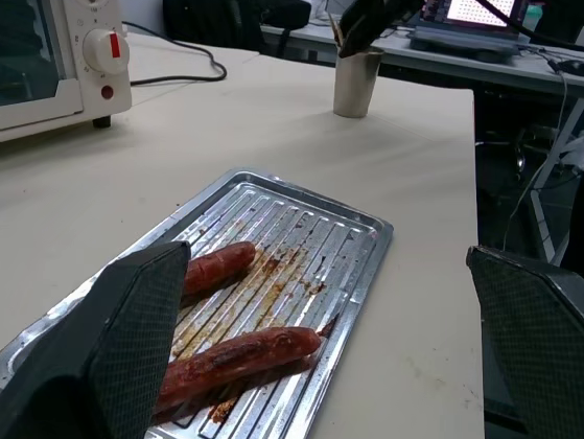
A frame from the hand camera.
Could you estimate how far the surface at (561, 82) is from the camera (meters)? Reply in plain English.
Answer: The depth of the surface at (561, 82) is 1.205 meters.
As seen in the photo, which lies farther from the camera: the surface at (260, 408) or the surface at (421, 270)? Reply in plain English.
Answer: Seen from the camera, of the surface at (260, 408) and the surface at (421, 270) the further one is the surface at (421, 270).
Depth of the surface at (437, 409) from the viewer (meters)? Reply in plain English.
Answer: The image puts the surface at (437, 409) at a depth of 0.185 meters.
How far does the surface at (569, 344) lie from the point of view of this shot (meters)? Reply in plain English.
Answer: The depth of the surface at (569, 344) is 0.065 meters.
What distance is the surface at (458, 234) from the camera at (meters)? Reply in plain English.
Answer: The surface at (458, 234) has a depth from the camera of 0.314 meters.
Determine whether the surface at (409, 399) is located at a distance greater than 0.14 meters from the camera. Return a boolean.
Answer: True
